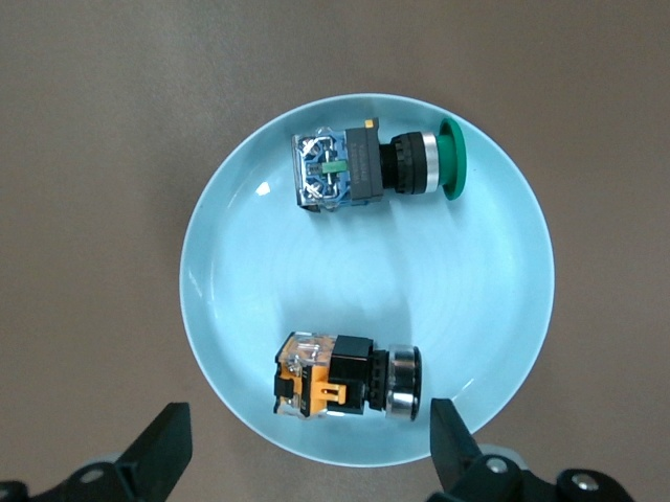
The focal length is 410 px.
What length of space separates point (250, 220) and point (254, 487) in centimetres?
14.6

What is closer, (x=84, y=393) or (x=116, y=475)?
(x=116, y=475)

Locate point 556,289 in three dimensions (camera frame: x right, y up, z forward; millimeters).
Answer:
(118, -18, 219)

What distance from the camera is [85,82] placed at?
206 millimetres

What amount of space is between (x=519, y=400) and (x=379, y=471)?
0.087 metres

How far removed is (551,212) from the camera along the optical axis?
0.216 metres

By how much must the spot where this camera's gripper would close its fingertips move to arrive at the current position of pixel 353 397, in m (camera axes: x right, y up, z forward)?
(0.017, -0.002, 0.017)

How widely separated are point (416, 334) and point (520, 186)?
0.091 m

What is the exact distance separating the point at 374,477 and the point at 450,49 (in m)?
0.233

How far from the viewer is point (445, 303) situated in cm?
21.5

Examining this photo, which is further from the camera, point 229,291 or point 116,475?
point 229,291

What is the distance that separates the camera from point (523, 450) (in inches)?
8.79

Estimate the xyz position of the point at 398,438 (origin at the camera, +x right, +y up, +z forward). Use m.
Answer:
(0.031, -0.094, 0.208)

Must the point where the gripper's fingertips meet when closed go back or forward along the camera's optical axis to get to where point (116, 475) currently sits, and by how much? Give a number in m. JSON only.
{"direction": "back", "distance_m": 0.060}

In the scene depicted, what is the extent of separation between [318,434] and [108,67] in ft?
0.711

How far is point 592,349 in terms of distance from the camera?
0.726 feet

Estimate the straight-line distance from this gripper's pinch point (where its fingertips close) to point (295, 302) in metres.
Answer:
0.063

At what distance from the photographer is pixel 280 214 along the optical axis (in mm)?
209

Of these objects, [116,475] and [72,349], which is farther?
[72,349]

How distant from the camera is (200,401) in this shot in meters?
0.217

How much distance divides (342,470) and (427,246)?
0.131 m

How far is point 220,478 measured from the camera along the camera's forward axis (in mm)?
219

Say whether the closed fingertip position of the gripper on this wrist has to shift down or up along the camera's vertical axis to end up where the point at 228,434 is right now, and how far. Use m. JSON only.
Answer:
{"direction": "down", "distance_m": 0.035}

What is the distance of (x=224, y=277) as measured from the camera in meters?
0.209

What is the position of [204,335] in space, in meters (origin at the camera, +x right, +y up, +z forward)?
(-0.067, -0.040, 0.203)
